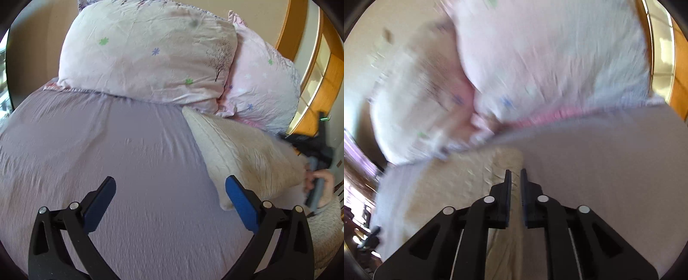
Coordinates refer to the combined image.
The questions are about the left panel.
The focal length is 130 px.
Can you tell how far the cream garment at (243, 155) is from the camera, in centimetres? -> About 18 centimetres.
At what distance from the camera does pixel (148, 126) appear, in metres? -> The camera is 0.27 metres from pixel (148, 126).
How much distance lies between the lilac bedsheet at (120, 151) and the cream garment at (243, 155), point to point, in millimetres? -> Roughly 194 millimetres.
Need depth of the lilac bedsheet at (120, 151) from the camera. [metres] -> Somewhere near 0.20 metres.
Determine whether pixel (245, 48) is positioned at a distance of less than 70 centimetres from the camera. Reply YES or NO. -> YES.
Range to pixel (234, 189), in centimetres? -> Pixel (234, 189) sits about 9 centimetres away.
